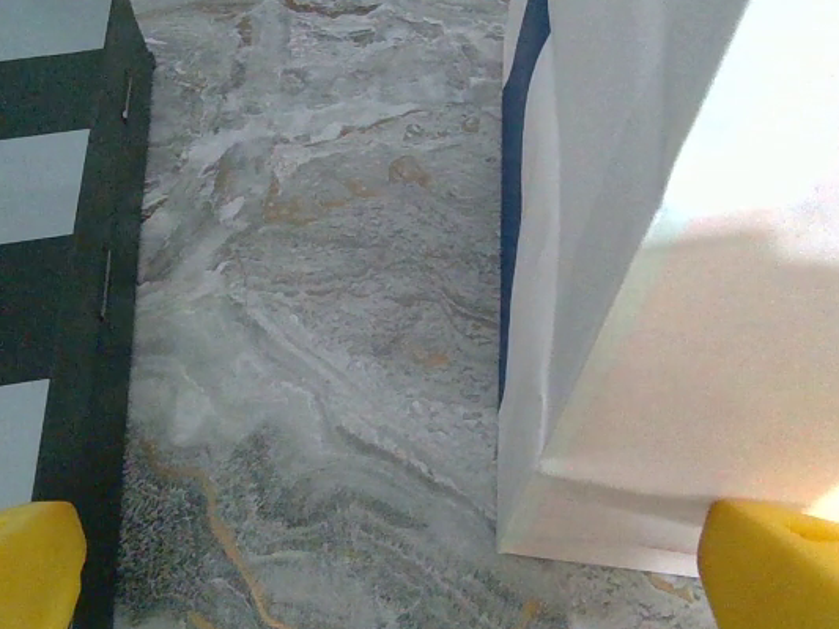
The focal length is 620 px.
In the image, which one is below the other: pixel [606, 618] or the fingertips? pixel [606, 618]
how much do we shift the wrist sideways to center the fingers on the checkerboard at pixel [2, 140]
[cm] 10.6 to the left
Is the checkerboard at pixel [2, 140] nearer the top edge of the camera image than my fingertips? yes
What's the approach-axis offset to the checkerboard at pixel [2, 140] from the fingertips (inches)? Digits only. 4.0
